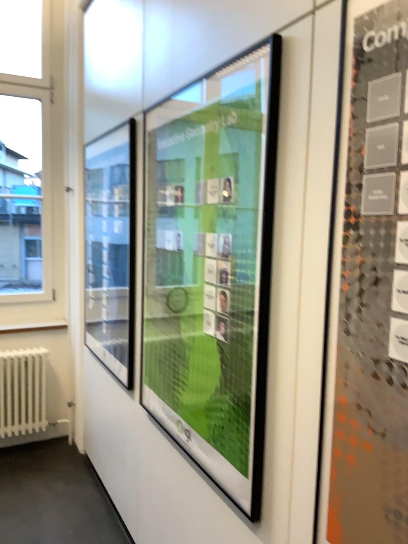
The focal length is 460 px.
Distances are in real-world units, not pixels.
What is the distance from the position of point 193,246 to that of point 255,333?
1.43 feet

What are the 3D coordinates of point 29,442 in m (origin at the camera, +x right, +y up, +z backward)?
(-1.27, -1.29, -3.34)

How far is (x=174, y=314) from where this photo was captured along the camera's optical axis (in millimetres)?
1701

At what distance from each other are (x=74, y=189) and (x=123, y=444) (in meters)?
1.49

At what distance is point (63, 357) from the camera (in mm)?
3482

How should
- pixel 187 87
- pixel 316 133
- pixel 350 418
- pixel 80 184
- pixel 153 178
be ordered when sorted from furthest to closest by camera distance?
1. pixel 80 184
2. pixel 153 178
3. pixel 187 87
4. pixel 316 133
5. pixel 350 418

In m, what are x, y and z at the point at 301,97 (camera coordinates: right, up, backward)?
(0.23, 0.40, -1.09)

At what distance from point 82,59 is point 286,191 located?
7.79 ft

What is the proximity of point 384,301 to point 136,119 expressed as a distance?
1521mm

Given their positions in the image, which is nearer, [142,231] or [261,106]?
[261,106]

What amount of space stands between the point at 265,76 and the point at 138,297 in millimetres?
1099

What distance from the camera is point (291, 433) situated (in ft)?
3.74

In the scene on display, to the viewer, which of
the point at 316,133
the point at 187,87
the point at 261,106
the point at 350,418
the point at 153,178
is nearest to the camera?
the point at 350,418

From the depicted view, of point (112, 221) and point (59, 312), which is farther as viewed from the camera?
point (59, 312)

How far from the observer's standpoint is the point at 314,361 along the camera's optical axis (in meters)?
1.06

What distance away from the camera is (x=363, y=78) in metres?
0.89

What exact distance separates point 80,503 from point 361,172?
8.35 ft

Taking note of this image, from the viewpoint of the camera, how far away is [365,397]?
896 mm

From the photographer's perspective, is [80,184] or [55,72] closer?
[80,184]

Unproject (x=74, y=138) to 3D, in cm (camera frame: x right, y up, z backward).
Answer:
(-80, 80, -284)

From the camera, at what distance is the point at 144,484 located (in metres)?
2.09

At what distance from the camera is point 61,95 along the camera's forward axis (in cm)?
331

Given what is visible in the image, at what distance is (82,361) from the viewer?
305 centimetres
